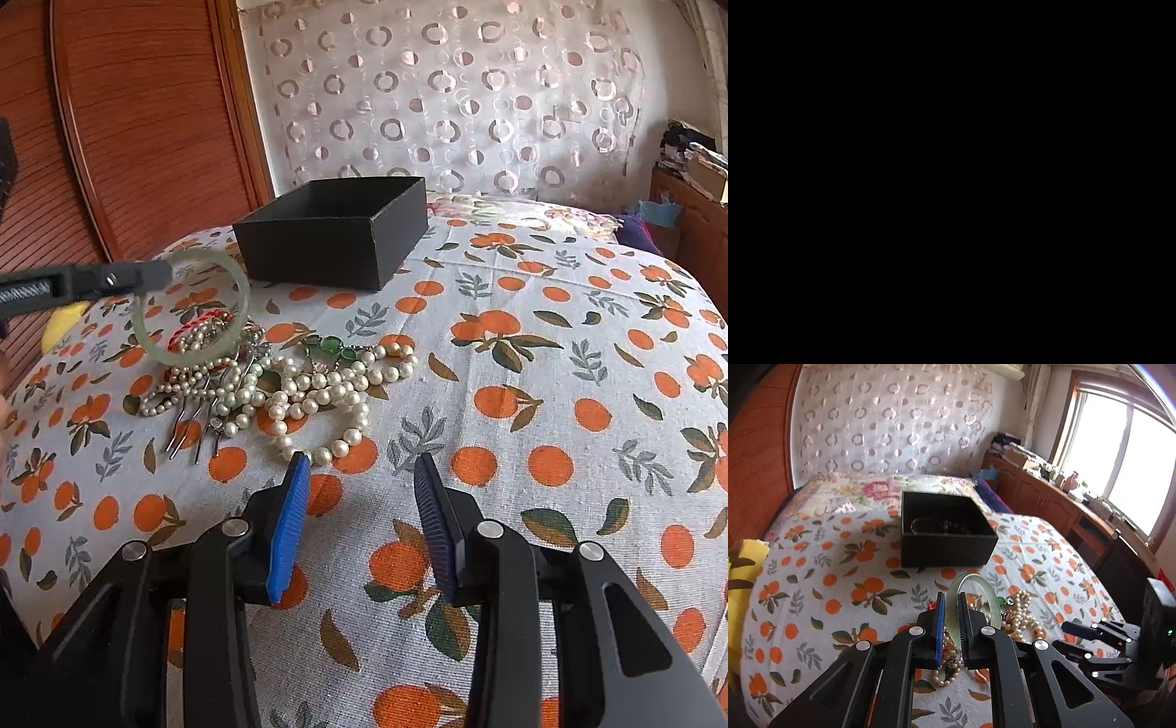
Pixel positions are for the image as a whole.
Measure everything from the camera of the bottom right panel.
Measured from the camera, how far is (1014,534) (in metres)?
0.359

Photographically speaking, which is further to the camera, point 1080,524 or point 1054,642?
point 1080,524

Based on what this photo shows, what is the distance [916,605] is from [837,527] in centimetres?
20.7

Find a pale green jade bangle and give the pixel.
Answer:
(974, 585)

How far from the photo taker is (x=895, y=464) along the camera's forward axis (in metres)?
1.764

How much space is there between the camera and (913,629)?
0.077m

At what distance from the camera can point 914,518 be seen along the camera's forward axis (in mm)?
301

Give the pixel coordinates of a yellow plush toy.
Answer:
[739, 571]

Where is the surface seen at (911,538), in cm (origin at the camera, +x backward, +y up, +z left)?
(-19.4, 1.8, 4.7)

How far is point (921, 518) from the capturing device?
0.993 feet

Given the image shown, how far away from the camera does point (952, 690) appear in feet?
0.413

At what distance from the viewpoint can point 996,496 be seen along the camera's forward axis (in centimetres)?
125.5

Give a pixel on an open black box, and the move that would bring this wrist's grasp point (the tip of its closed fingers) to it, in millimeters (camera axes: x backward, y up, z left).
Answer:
(943,529), offset (-144, 75, 13)

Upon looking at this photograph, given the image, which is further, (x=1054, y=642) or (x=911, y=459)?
(x=911, y=459)

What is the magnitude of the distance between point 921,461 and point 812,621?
210.9 cm

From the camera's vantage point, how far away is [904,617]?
176 millimetres

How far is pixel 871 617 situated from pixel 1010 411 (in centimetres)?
260.2

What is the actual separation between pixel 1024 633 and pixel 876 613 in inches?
7.03

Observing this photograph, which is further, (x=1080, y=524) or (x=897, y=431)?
(x=897, y=431)

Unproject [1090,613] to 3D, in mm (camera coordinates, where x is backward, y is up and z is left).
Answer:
(-229, -109, -256)
